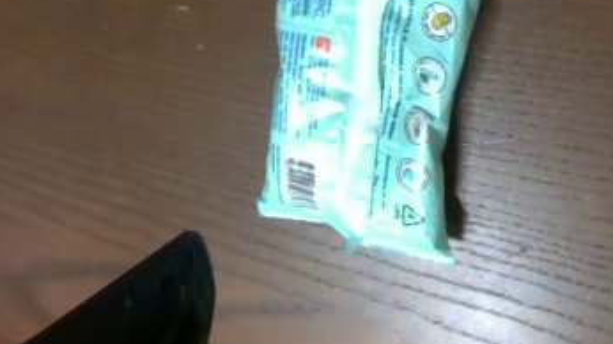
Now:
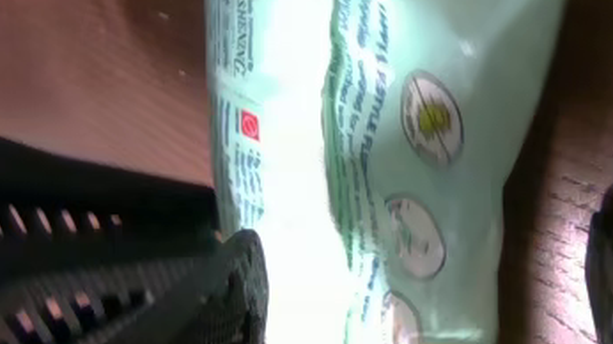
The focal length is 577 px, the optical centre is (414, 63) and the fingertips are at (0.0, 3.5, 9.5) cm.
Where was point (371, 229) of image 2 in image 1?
[398, 84]
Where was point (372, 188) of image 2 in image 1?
[404, 61]
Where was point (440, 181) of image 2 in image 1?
[443, 48]
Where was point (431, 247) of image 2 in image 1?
[439, 77]
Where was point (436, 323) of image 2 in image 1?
[438, 116]
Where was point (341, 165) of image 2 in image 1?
[384, 54]
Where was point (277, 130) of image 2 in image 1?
[339, 49]
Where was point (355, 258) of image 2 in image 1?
[384, 105]
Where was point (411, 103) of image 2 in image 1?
[428, 17]
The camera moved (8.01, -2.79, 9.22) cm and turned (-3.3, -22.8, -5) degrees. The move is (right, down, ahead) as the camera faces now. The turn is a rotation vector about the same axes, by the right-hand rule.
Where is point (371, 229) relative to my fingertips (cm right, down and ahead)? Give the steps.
In image 1: (398, 84)
Lens distortion: small
Without the rotation = (398, 84) rotated by (3.3, 22.8, 5) degrees = (637, 60)
Parallax in x = 637 − 371 = 266 px
Pixels from centre = 637 − 414 = 223 px
Depth = (focal length × move right − pixels from centre × move ahead) / parallax = (577 × 8.01 − 223 × 9.22) / 266 = (4621.77 − 2056.06) / 266 = 2565.71 / 266 = 9.6 cm
Right of the camera = (x − centre x) × depth / focal length = (371 − 414) × 9.6 / 577 = -0.7 cm
Down from the camera = (y − centre y) × depth / focal length = (229 − 63) × 9.6 / 577 = 2.8 cm
From the fingertips = (right, down, depth) − fingertips = (-0.7, 2.8, 9.6) − (0.0, 3.5, 9.5) = (-0.7, -0.7, 0.1) cm
Would closing now pinch that exact spot? yes
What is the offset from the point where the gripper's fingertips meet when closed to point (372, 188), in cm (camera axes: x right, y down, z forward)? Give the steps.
In image 1: (404, 61)
Lens distortion: small
Without the rotation = (404, 61) rotated by (3.3, 22.8, 5) degrees = (647, 36)
Parallax in x = 647 − 372 = 275 px
Pixels from centre = 647 − 414 = 233 px
Depth = (focal length × move right − pixels from centre × move ahead) / parallax = (577 × 8.01 − 233 × 9.22) / 275 = (4621.77 − 2148.26) / 275 = 2473.51 / 275 = 9.0 cm
Right of the camera = (x − centre x) × depth / focal length = (372 − 414) × 9.0 / 577 = -0.7 cm
Down from the camera = (y − centre y) × depth / focal length = (188 − 63) × 9.0 / 577 = 1.9 cm
From the fingertips = (right, down, depth) − fingertips = (-0.7, 1.9, 9.0) − (0.0, 3.5, 9.5) = (-0.7, -1.6, -0.5) cm
Would closing now pinch that exact spot? maybe
